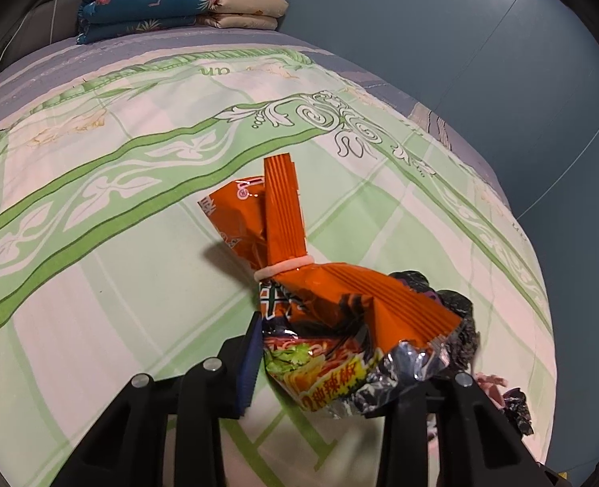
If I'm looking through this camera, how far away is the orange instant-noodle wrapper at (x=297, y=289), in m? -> 0.097 m
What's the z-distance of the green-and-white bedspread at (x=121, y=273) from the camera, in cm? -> 11.3 cm
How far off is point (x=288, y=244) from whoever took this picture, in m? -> 0.109 m
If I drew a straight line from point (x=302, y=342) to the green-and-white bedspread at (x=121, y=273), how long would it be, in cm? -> 10.7 cm
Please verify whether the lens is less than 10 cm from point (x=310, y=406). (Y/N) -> Y
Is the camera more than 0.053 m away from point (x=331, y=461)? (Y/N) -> Y
